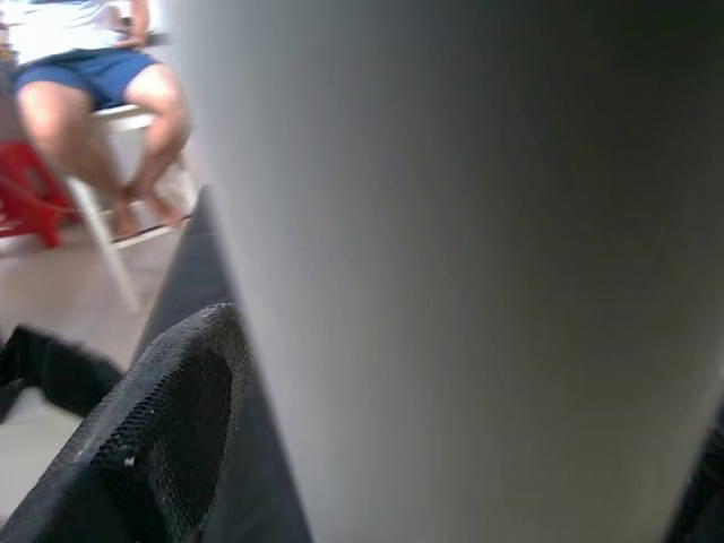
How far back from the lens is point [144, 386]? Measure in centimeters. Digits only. 6.4
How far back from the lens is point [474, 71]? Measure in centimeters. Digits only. 4.0
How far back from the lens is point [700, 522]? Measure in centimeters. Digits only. 6.2
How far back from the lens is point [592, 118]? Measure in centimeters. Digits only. 4.0
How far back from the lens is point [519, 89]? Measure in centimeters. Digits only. 4.0
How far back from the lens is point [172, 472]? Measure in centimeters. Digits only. 6.2
